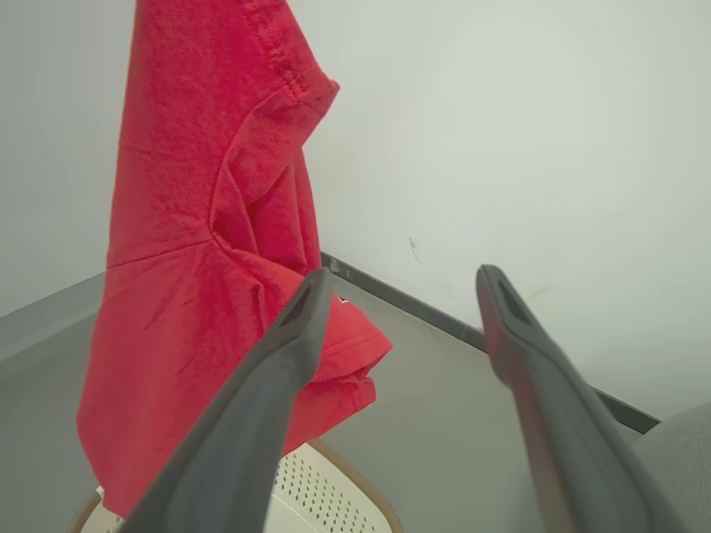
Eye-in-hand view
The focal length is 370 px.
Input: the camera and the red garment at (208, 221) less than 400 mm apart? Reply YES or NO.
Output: YES
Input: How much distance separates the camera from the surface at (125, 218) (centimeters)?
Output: 15.9 cm
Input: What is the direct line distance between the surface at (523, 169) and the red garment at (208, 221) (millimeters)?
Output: 580 mm
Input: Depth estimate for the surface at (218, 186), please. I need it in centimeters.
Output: 16.0 cm
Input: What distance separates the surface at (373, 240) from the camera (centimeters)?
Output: 87.3 cm
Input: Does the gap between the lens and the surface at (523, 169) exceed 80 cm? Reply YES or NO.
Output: NO
